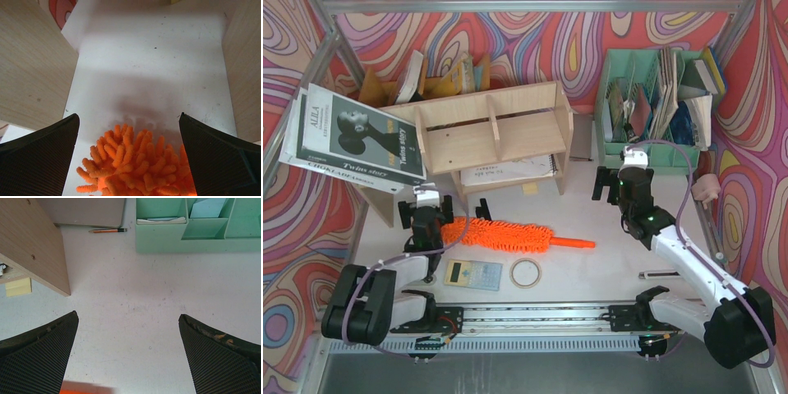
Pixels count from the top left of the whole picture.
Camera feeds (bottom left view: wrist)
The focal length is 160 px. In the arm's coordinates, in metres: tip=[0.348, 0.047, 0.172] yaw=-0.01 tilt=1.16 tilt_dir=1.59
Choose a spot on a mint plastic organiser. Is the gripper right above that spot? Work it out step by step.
Mint plastic organiser: pixel (179, 239)
Spot straight below the gripper: (134, 330)
Error right in the picture: about 0.082 m
Error up in the picture: about 0.157 m
Picture right, in the arm's axes = (cos(yaw), sin(yaw)) = (cos(-0.01), sin(-0.01)) = (1.000, -0.010)
Picture up, in the arm's axes = (-sin(yaw), cos(yaw)) = (0.010, 1.000)
Move = error right * picture right + error up * picture up = 0.082 * (1.000, -0.010) + 0.157 * (0.010, 1.000) = (0.084, 0.156) m
Goal = tip + move = (0.348, 0.047) + (0.084, 0.156) = (0.432, 0.203) m
Length of the move = sqrt(0.084^2 + 0.156^2) = 0.177 m
Lined up (within 0.02 m)? 0.177 >= 0.02, so no
